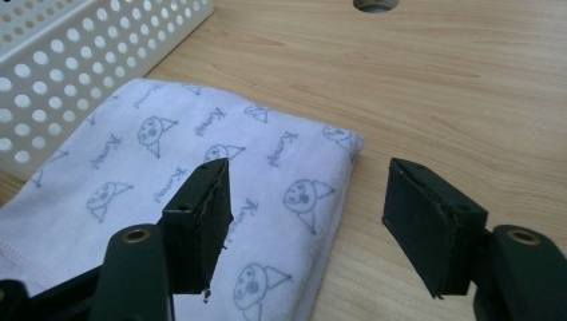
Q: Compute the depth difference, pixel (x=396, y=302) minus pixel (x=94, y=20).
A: -0.080 meters
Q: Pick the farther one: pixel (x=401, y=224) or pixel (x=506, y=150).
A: pixel (x=506, y=150)
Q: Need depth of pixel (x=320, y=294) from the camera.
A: 0.157 meters
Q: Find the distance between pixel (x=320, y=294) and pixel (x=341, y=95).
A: 0.155 meters
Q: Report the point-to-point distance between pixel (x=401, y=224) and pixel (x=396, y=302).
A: 0.085 meters
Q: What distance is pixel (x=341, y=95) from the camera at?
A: 0.242 meters
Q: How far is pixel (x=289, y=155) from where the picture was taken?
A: 0.170 meters
